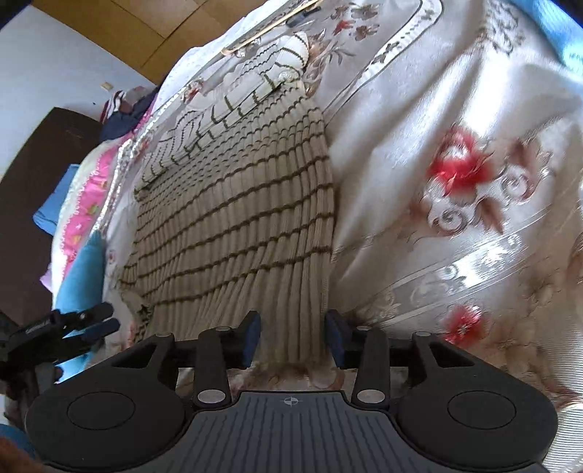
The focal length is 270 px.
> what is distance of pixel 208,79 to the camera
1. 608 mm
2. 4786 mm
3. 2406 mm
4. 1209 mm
1. 608 mm
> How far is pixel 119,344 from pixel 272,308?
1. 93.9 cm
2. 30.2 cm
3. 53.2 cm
2. 30.2 cm
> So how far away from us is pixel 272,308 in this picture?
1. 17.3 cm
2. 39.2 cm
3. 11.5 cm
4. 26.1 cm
1. 17.3 cm
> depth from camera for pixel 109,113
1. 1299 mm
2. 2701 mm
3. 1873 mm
1. 1299 mm
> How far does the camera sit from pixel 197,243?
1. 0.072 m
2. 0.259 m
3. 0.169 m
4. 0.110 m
2. 0.259 m
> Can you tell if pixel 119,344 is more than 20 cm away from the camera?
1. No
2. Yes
2. Yes
